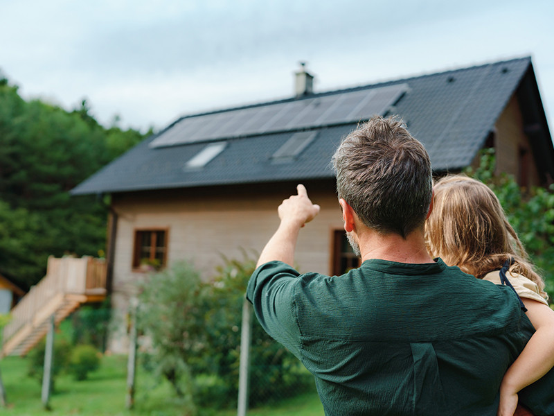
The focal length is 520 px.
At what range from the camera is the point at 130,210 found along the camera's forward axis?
16312mm

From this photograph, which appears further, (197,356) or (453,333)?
(197,356)

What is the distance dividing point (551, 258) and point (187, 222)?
10217mm

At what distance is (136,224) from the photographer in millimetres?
16047

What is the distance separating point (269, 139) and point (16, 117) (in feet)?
77.4

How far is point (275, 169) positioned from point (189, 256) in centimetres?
368

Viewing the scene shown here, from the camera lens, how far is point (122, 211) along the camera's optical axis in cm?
1652

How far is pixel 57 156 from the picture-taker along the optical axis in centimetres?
3191

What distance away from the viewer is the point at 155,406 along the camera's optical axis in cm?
829

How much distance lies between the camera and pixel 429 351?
1.22 m

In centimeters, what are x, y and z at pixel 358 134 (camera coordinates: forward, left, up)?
(137, -22, 19)

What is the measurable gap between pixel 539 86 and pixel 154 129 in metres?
38.0

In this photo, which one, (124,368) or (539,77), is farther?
(539,77)

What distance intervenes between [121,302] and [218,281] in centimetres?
779

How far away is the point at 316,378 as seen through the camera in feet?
4.48

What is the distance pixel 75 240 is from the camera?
3073 cm

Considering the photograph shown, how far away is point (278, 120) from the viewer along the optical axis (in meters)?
15.2

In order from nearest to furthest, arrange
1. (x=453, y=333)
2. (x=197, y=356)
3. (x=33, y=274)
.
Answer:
(x=453, y=333), (x=197, y=356), (x=33, y=274)

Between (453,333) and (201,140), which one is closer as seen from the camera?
(453,333)

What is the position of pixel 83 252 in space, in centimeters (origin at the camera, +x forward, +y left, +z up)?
(3089, 1159, -263)

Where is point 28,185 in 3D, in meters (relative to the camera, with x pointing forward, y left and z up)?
(30.84, 14.89, 1.35)

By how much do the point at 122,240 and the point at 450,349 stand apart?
16103 millimetres

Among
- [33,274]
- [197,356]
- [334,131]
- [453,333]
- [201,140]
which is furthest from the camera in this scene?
[33,274]
